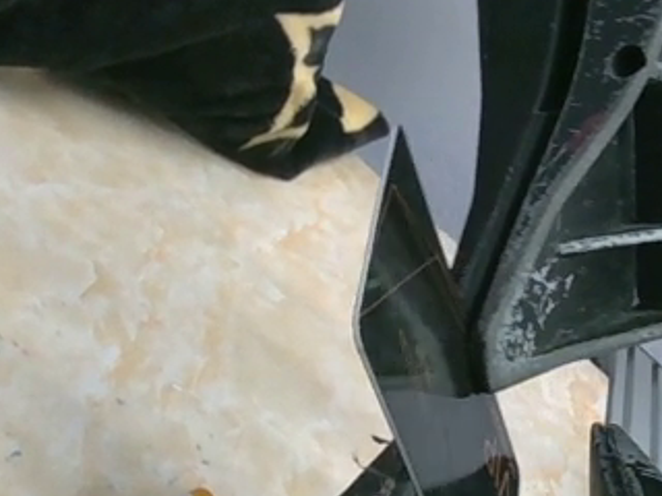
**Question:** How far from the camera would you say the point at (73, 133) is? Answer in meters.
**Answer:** Approx. 0.505 m

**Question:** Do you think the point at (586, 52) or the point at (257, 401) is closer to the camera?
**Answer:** The point at (586, 52)

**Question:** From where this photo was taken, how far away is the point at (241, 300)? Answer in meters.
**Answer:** Approx. 0.485 m

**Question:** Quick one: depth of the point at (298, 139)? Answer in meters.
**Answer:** Approx. 0.579 m

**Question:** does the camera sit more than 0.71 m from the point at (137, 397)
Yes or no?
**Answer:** No

